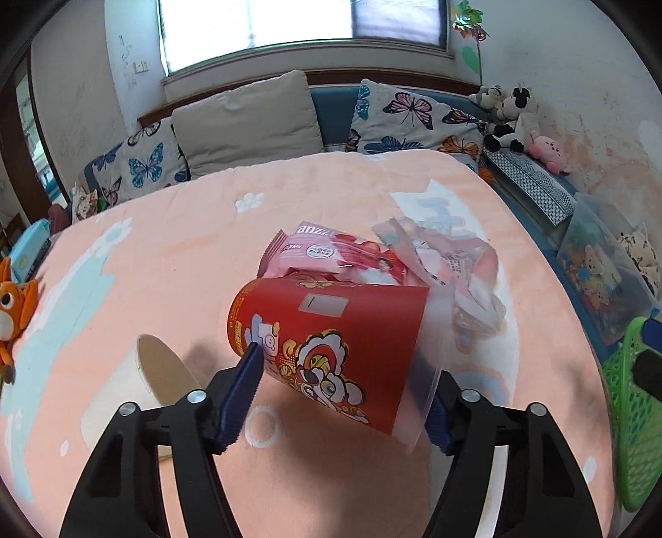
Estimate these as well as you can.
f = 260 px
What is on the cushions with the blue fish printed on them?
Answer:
The printed cushions show butterflies, not fish.
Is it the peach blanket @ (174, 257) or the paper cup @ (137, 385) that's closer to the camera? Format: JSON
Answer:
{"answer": "paper cup"}
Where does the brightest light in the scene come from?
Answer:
The brightest light comes from the window at the back of the room.
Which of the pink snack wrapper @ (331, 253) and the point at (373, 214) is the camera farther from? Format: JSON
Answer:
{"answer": "point at (373, 214)"}
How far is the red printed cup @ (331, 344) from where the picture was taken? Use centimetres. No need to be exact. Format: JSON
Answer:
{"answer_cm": 10}
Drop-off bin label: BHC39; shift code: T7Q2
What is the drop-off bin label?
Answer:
The drop-off bin label is BHC39.
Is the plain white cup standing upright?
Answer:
No, the plain white cup is lying on its side.
